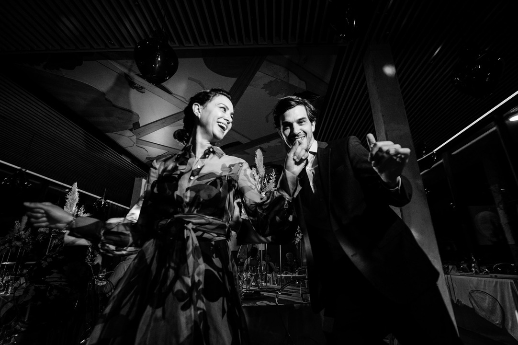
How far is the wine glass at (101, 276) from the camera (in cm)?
529.3
